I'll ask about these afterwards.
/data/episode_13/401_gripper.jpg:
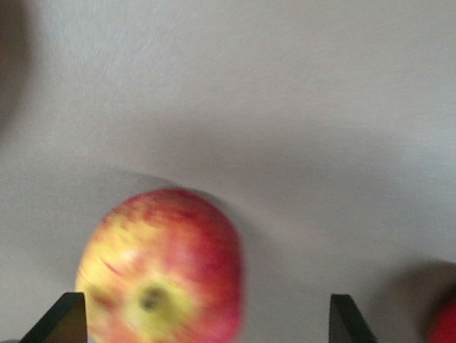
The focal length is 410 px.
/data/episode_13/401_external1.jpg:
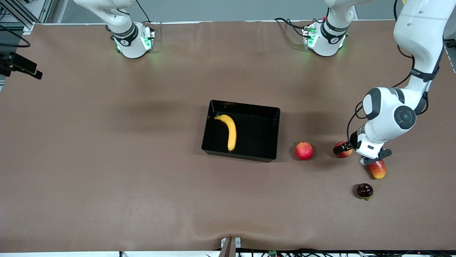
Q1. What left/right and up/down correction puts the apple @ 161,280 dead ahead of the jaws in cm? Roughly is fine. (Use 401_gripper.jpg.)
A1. left by 2 and up by 2

